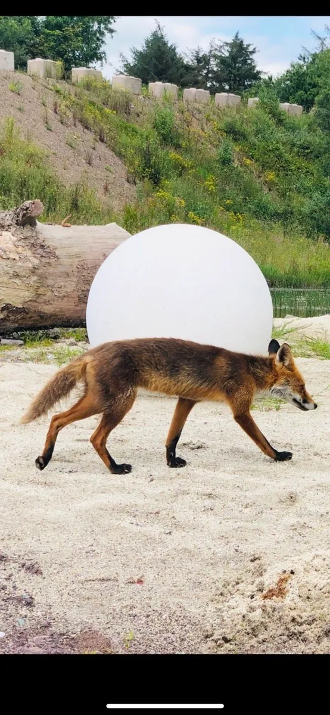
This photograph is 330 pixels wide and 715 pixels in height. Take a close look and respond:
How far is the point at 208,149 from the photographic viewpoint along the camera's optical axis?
32.2 m

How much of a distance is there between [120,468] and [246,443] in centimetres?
117

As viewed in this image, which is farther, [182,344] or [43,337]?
[43,337]

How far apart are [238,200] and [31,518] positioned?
26439mm

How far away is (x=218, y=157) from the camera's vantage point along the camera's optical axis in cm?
3125

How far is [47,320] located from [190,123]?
1012 inches

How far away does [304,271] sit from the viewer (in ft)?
57.2

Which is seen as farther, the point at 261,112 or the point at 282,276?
the point at 261,112

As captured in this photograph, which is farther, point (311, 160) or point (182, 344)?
point (311, 160)

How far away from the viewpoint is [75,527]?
3766mm

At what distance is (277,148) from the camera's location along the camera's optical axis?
33.8 m

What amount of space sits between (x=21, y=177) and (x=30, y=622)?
19.7 metres

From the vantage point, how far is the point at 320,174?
1253 inches

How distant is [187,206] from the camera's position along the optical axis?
86.1 feet

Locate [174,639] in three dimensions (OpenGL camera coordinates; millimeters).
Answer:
(31, -944, -2725)

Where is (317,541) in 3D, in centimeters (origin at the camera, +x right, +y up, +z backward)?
(68, -82, -364)

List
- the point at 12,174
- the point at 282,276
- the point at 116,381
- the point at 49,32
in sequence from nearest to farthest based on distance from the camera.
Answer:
the point at 116,381, the point at 282,276, the point at 12,174, the point at 49,32

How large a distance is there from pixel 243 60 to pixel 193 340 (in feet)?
89.0

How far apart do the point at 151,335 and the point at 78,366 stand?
1.58 m

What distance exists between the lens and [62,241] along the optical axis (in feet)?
30.1

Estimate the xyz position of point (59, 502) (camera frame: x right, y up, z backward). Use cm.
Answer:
(-53, -74, -412)

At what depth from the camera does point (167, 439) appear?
15.7 ft

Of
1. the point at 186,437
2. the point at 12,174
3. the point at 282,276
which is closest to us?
the point at 186,437
